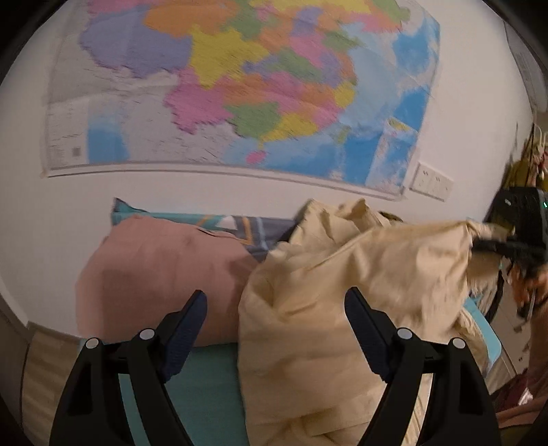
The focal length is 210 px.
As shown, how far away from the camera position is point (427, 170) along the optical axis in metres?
0.52

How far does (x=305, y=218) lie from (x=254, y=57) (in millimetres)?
351

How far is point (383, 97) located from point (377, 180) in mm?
221

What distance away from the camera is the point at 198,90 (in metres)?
0.28

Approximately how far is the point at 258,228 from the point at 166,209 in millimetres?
207

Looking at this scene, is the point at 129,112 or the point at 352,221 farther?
the point at 352,221

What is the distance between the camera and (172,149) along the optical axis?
1.081 feet

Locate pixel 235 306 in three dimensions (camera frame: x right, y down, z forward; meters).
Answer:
(-0.052, 0.094, 0.259)

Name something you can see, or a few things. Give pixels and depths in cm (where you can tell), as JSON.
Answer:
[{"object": "big coloured map", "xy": [239, 85], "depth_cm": 29.4}, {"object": "large cream-coloured garment", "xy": [324, 326]}, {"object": "patterned pillow", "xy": [239, 226], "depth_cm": 45.4}, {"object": "teal bed sheet", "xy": [206, 384], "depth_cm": 18.6}, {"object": "pink pillow", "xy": [164, 275], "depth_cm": 26.5}, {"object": "wall socket", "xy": [432, 180], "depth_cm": 54.7}]

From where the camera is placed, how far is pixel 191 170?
0.37m

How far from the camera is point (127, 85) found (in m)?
0.23

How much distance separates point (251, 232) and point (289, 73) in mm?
341

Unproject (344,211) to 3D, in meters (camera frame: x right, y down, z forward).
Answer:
(0.175, -0.057, 0.513)

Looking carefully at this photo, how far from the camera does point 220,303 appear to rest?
0.25 meters

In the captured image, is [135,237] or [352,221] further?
[352,221]

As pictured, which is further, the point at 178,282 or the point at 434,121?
the point at 434,121

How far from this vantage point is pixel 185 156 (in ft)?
1.14

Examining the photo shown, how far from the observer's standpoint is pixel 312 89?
1.070ft
